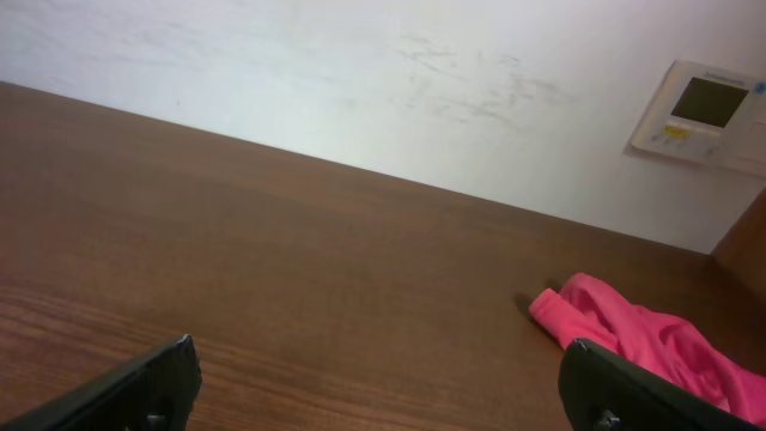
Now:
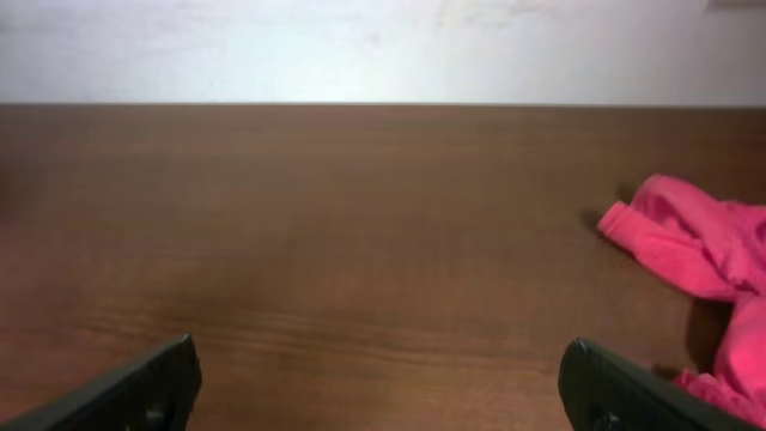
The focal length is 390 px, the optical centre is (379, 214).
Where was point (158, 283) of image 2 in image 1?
[54, 278]
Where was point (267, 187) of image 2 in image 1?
[210, 210]
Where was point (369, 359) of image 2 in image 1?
[286, 400]
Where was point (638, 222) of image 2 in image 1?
[565, 310]
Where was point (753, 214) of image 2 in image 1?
[658, 320]
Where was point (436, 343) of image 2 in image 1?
[361, 393]
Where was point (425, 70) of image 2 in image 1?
[389, 143]
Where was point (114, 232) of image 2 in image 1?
[15, 216]
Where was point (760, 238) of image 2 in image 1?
[663, 341]
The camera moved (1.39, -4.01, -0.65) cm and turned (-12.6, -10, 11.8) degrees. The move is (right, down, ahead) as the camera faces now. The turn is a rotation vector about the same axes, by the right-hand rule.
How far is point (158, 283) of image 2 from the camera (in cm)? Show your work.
Same point in image 1: (54, 278)
Lens distortion: small
Corrected for the turn = (54, 278) rotated by (12.6, 10, -11.8) degrees = (170, 240)
Shift in y = 240 - 283 = -43 px
Pixels from centre = 240 - 214 = 26 px
Depth = (focal length * move down - pixels from centre * move ahead) / shift = (390 * (-4.01) - 26 * (-0.65)) / (-43) = (-1563.9 - (-16.9)) / (-43) = -1547 / (-43) = 36.0 cm
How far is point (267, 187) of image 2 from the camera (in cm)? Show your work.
Same point in image 1: (210, 210)
Lens distortion: small
Corrected for the turn = (210, 210) rotated by (12.6, 10, -11.8) degrees = (278, 153)
Shift in y = 153 - 187 = -34 px
Pixels from centre = 153 - 214 = -61 px
Depth = (focal length * move down - pixels from centre * move ahead) / shift = (390 * (-4.01) - (-61) * (-0.65)) / (-34) = (-1563.9 - 39.65) / (-34) = -1603.55 / (-34) = 47.2 cm
